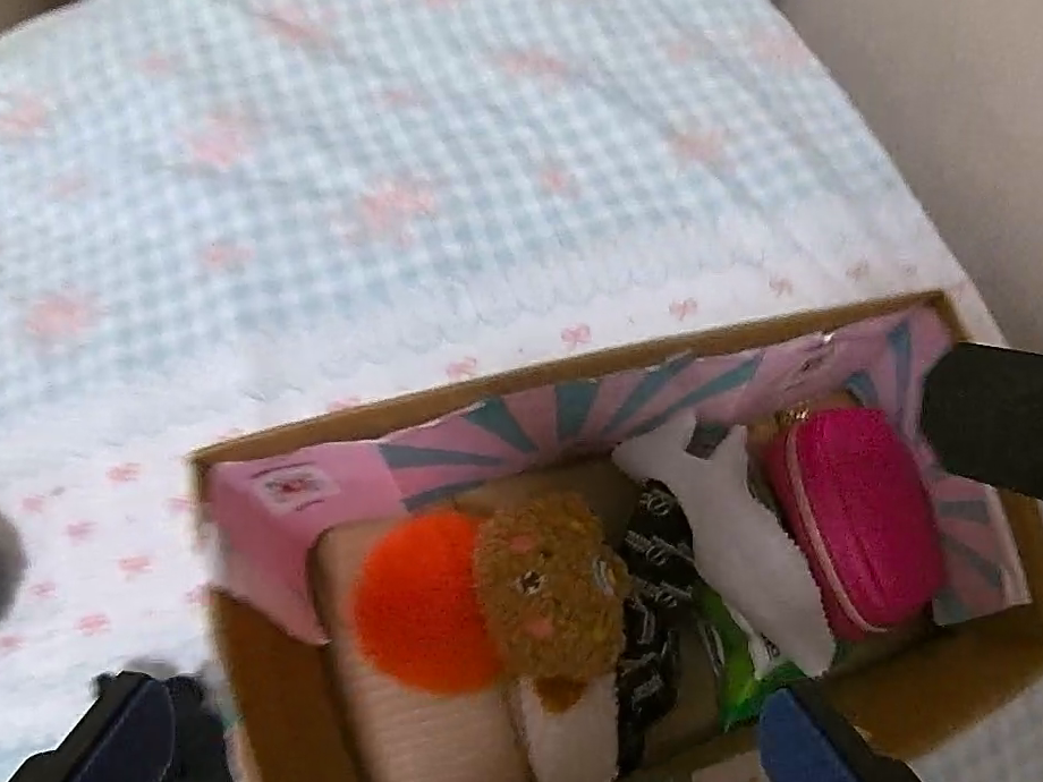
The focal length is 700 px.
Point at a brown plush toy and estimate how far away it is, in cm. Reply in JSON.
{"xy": [554, 601], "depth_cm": 23.5}
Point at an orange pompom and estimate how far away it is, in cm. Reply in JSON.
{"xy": [418, 601], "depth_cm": 26.5}
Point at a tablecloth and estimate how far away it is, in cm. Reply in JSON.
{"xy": [356, 164], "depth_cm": 35.2}
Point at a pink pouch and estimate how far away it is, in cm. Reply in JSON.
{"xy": [855, 527], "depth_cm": 24.9}
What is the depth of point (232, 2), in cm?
36.0
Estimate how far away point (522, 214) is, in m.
0.345
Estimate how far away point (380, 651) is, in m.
0.269
